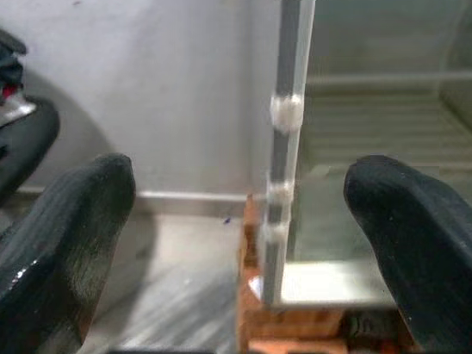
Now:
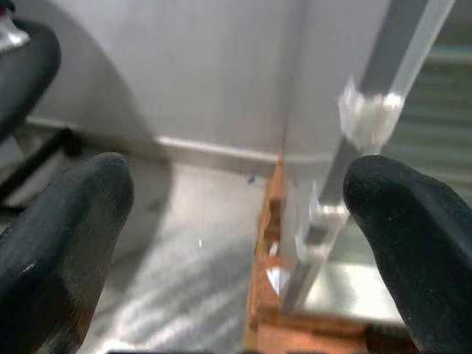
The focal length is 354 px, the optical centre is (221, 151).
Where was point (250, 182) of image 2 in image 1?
[226, 223]
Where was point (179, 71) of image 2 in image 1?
[157, 130]
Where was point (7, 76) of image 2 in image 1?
[20, 137]
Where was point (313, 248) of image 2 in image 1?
[275, 227]
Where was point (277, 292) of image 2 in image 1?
[259, 297]
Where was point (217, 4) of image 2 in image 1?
[184, 73]
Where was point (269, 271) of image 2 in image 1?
[250, 281]
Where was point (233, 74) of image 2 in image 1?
[202, 127]
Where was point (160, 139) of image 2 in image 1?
[144, 193]
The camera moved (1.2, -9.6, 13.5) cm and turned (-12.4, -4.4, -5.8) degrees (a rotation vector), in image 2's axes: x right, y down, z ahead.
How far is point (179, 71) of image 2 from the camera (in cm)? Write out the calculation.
In image 1: (157, 130)
Lens distortion: small
Corrected for the turn = (157, 130) rotated by (12.4, 4.4, 5.8) degrees = (189, 46)
Shift in y = 46 - 71 = -25 px
Pixels from centre = 46 - 151 = -105 px
Depth = (focal length × move down - pixels from centre × move ahead) / shift = (354 × (-9.6) - (-105) × 13.5) / (-25) = (-3398.4 - (-1417.5)) / (-25) = -1980.9 / (-25) = 79.2 cm
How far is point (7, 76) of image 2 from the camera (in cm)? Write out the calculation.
In image 1: (20, 137)
Lens distortion: small
Corrected for the turn = (20, 137) rotated by (12.4, 4.4, 5.8) degrees = (54, 41)
Shift in x = 54 - 7 = 47 px
Pixels from centre = 54 - 221 = -167 px
Depth = (focal length × move right - pixels from centre × move ahead) / shift = (354 × 1.2 - (-167) × 13.5) / 47 = (424.8 - (-2254.5)) / 47 = 2679.3 / 47 = 57.0 cm
